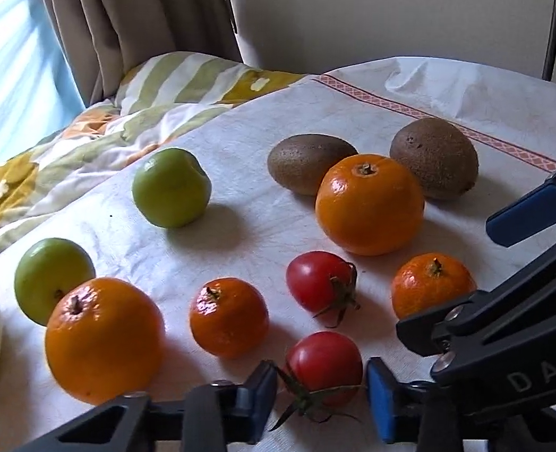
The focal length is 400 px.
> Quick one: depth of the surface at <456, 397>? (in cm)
Its depth is about 8.1 cm.
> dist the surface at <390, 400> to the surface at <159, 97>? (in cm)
They're about 112.1 cm apart.
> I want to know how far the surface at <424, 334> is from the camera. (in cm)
Estimated at 12.7 cm.
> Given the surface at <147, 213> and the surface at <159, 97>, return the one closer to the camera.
The surface at <147, 213> is in front.
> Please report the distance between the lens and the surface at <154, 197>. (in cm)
Maybe 24.5 cm.
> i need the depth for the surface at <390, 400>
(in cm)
I'd estimate 9.5 cm.
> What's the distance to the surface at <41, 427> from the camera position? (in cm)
About 16.3 cm from the camera.
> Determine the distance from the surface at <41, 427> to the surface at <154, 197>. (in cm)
It comes to 15.4 cm.
